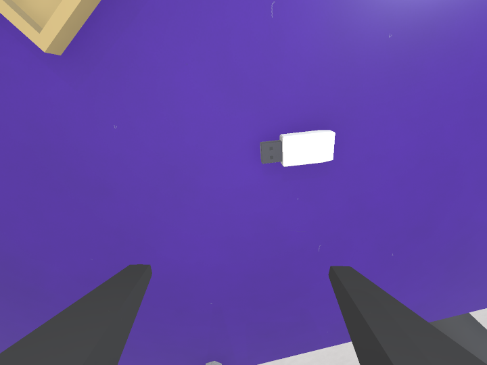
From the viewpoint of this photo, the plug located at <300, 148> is 121 mm away.
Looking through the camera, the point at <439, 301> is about 197 mm away.
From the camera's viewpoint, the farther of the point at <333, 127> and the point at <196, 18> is the point at <333, 127>.
